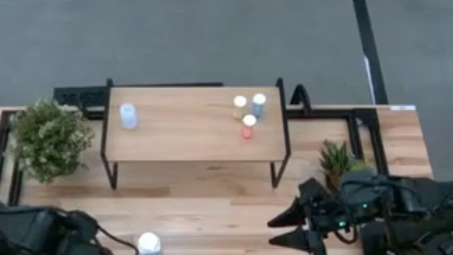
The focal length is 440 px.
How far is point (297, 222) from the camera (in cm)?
87.7
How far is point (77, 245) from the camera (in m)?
0.719
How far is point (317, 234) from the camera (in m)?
0.758
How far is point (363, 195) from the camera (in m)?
0.709
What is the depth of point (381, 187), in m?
0.706
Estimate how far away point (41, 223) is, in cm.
67.5
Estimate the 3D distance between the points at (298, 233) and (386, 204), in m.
0.153
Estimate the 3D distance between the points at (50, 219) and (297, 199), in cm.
46.4
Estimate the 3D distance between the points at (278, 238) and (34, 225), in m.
0.430
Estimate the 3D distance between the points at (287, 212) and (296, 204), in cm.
2.4
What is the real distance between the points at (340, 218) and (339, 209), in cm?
1.7
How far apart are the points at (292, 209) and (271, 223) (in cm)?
5.0
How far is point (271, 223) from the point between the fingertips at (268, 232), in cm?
2.5
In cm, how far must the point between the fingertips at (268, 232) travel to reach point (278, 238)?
4.1
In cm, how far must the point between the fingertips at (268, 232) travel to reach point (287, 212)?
5.4
